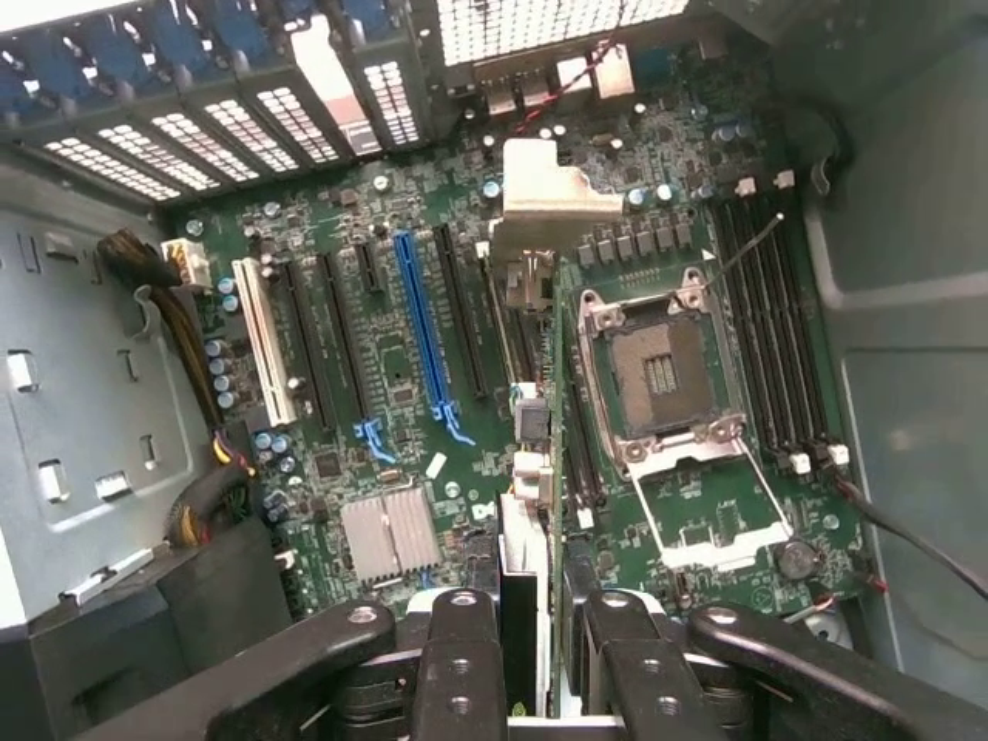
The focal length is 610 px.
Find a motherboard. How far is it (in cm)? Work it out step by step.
Pixel: (382, 377)
Opposite edges: (253, 447), (819, 312)
Size in the image = sqrt((819 - 253)^2 + (447 - 312)^2) = 582 px
Physical size: about 30.6 cm
Depth = focal length * physical size / size in the image = 610 * 30.6 / 582 = 32.1 cm
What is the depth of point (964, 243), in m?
0.224
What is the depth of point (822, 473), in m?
0.317
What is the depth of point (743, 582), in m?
0.328
